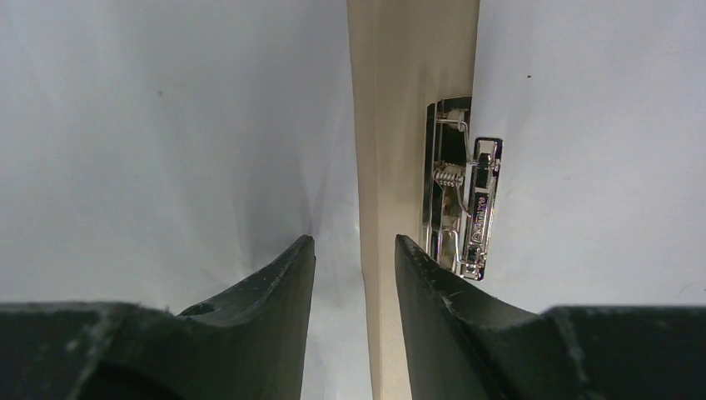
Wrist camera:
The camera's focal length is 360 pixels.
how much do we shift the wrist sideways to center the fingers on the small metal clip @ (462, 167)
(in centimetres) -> Right: 4.4 centimetres.
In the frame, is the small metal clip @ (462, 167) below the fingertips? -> No.
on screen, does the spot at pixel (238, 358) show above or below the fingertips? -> Below.
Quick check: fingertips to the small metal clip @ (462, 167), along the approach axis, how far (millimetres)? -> 22 millimetres.
